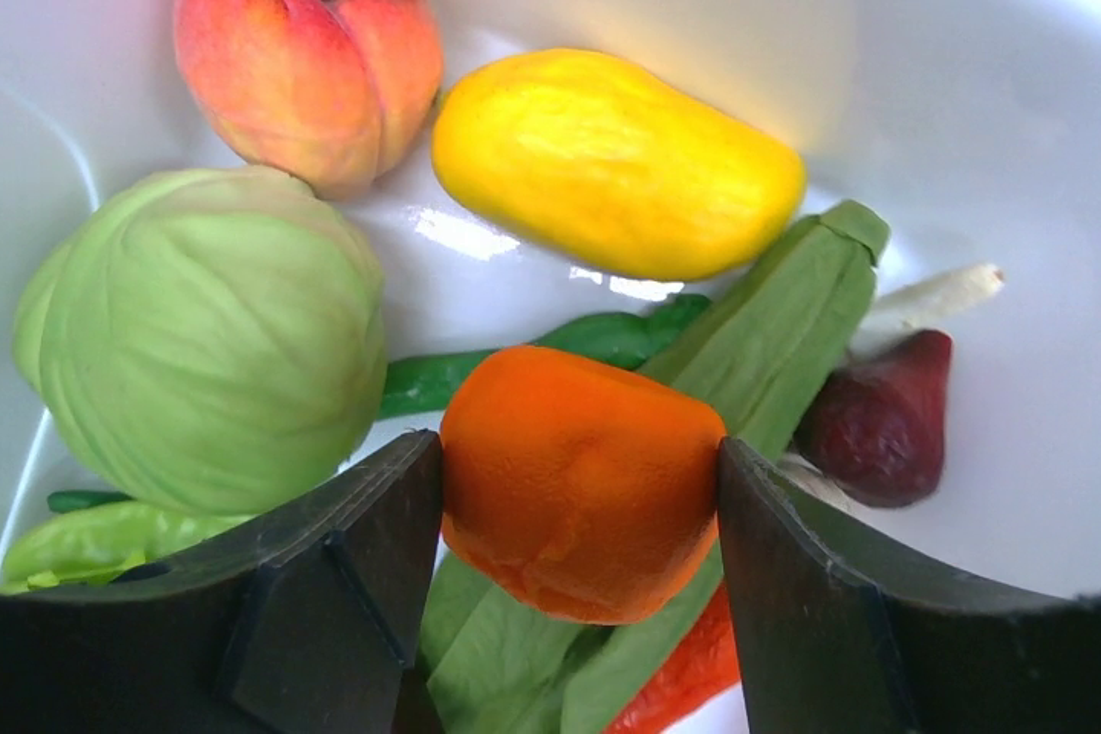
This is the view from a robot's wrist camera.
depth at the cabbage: 15 cm
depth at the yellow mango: 19 cm
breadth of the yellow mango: 6 cm
